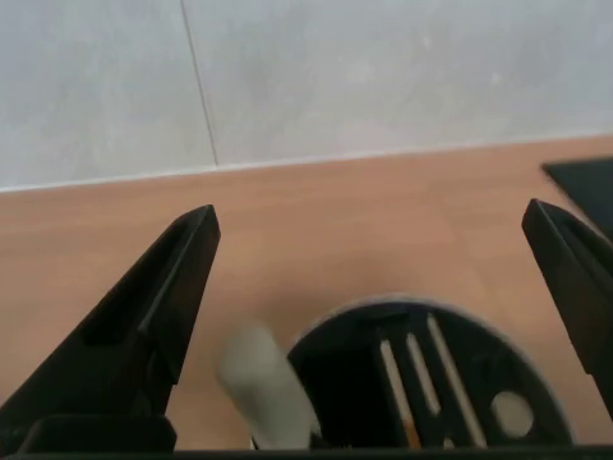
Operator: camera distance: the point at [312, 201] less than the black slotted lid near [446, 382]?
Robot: No.
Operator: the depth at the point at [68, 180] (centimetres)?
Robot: 64.6 centimetres.
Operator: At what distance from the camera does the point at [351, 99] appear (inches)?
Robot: 24.6 inches.
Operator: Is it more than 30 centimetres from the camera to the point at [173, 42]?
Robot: Yes.
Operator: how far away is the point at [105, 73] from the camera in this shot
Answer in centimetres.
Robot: 54.9 centimetres.
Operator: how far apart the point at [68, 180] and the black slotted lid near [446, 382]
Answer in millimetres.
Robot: 639 millimetres.
